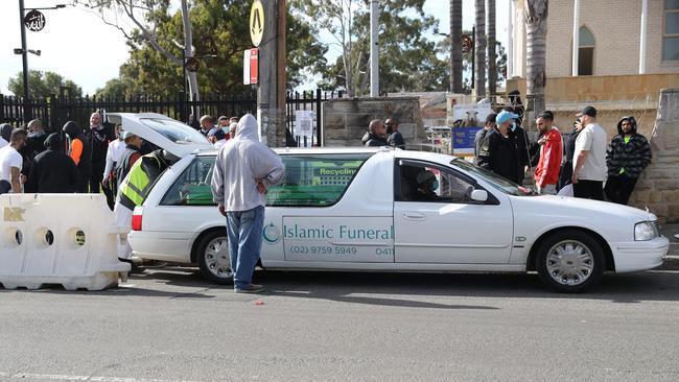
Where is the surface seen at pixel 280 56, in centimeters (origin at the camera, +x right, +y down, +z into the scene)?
(-84, -190, 1062)

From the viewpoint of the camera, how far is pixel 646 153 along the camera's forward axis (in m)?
10.7

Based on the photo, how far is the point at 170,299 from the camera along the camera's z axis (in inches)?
305

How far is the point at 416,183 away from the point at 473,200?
648mm

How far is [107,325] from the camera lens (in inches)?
257

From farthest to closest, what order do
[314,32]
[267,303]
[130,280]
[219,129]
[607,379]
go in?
[314,32] > [219,129] > [130,280] > [267,303] > [607,379]

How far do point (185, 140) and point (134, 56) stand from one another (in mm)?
36160

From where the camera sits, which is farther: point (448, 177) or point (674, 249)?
point (674, 249)

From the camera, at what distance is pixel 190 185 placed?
850cm

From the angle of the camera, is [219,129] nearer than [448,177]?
No

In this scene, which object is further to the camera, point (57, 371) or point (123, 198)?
point (123, 198)

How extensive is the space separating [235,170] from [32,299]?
2.48 meters

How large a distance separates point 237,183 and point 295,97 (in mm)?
6729

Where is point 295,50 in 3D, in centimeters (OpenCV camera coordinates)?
(-272, -861, 4600)

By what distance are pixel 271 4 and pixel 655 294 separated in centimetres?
629

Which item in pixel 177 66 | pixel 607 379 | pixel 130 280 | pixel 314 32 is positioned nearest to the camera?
pixel 607 379

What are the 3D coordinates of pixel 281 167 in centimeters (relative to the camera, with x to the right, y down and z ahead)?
(-59, -24, 764)

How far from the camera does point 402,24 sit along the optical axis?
50.2 metres

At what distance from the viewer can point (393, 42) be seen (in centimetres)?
5094

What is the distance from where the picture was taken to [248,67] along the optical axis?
10781 mm

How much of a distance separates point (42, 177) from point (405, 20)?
1698 inches

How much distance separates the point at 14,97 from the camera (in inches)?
665

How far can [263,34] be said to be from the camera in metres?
10.5
